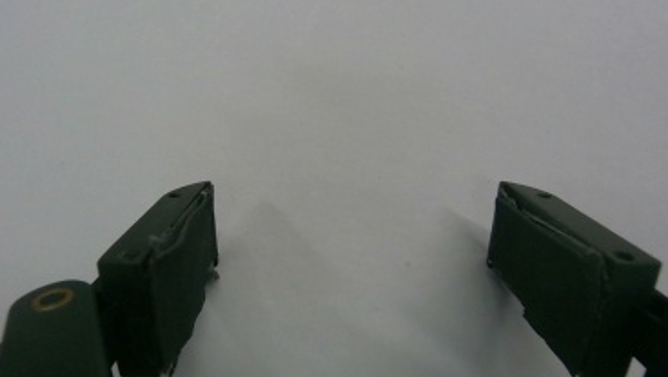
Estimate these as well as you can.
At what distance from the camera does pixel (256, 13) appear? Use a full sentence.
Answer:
The range from the camera to pixel (256, 13) is 6.4 inches.
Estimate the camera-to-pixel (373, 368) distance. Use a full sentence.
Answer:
Seen from the camera, pixel (373, 368) lies at a depth of 4.3 inches.
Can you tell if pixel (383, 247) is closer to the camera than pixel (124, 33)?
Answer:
yep
